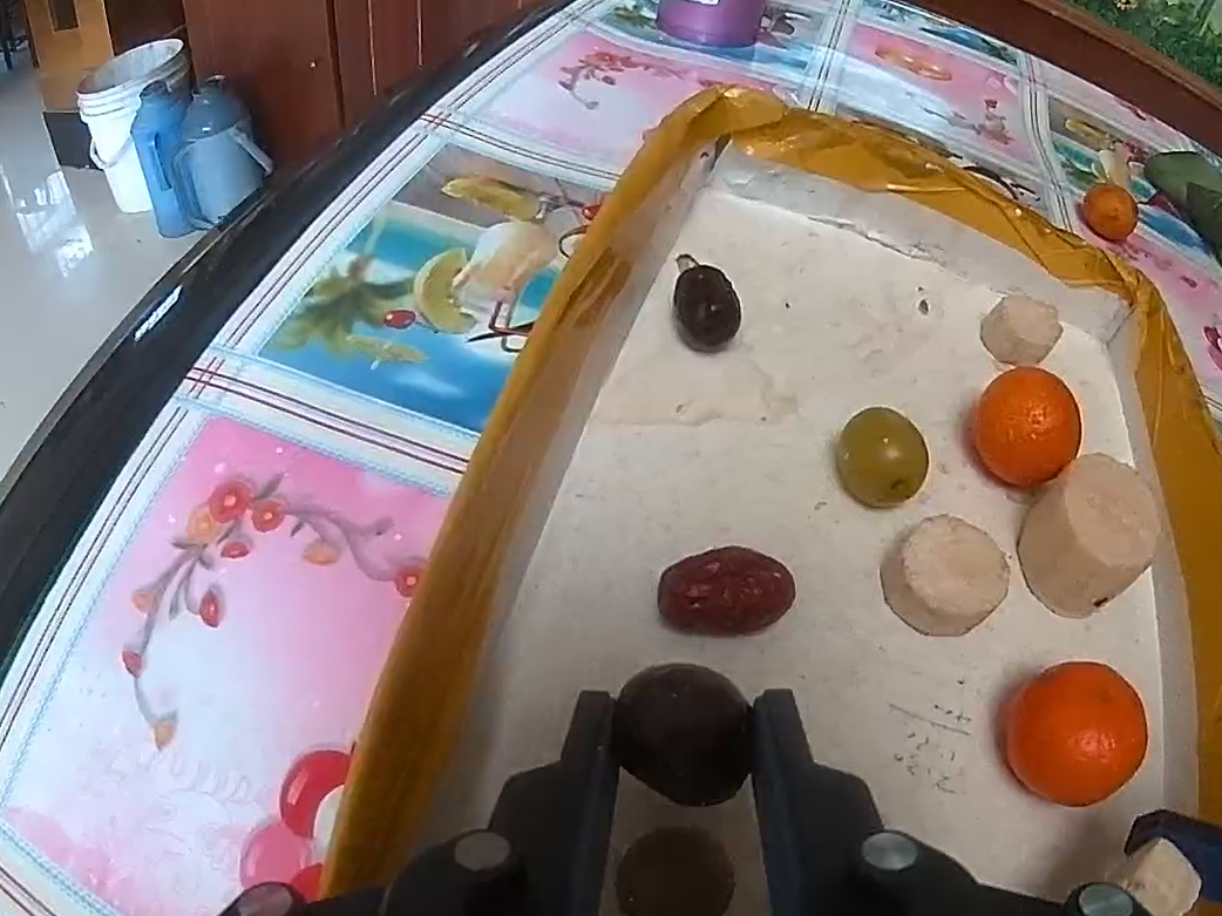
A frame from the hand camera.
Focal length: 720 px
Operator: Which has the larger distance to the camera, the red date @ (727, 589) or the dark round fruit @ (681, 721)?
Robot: The red date.
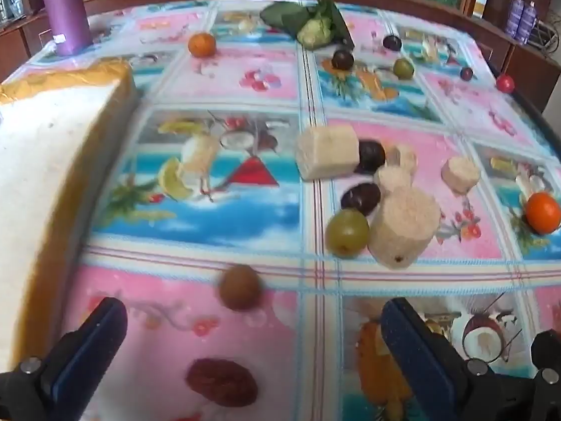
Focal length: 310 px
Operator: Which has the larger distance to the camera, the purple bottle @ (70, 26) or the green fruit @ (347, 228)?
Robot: The purple bottle.
